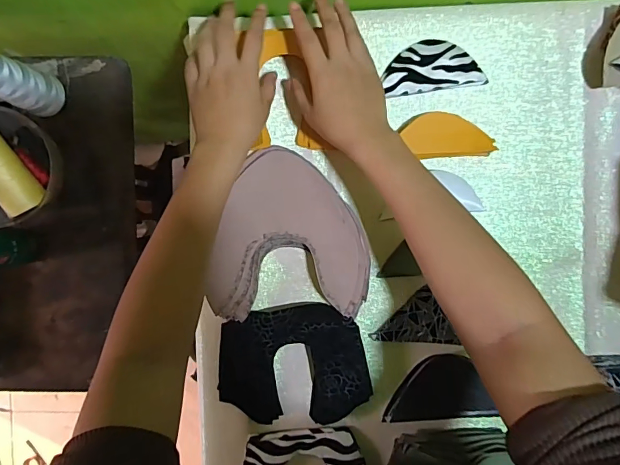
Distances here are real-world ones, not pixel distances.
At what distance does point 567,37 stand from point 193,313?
475mm

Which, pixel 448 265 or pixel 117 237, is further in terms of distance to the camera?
pixel 117 237

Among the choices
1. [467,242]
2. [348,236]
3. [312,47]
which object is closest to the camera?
[467,242]

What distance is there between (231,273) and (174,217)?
113 millimetres

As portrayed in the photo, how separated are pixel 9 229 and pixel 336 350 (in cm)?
38.2

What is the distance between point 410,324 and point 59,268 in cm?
40.9

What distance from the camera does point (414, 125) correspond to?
1.485ft

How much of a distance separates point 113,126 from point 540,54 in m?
0.475

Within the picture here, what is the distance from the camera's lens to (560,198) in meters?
0.471

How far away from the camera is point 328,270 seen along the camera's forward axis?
0.455 meters

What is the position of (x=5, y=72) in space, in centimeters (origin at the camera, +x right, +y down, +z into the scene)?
(-28.4, -15.0, 38.0)

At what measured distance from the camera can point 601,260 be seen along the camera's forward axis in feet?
1.549

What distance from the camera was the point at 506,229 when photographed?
47.4 centimetres

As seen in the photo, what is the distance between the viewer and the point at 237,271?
0.446 meters

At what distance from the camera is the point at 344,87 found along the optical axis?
396 millimetres

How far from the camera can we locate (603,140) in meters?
0.468

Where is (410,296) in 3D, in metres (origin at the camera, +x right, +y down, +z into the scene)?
(0.111, 0.071, 0.475)

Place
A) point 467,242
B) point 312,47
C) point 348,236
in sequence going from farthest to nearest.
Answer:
1. point 348,236
2. point 312,47
3. point 467,242

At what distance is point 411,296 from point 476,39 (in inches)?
11.25

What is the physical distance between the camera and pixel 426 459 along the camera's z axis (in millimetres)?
448

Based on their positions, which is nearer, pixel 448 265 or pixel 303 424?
pixel 448 265

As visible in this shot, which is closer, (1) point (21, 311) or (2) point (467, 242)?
(2) point (467, 242)

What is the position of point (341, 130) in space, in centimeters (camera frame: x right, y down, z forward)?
(2.8, -9.4, 39.5)
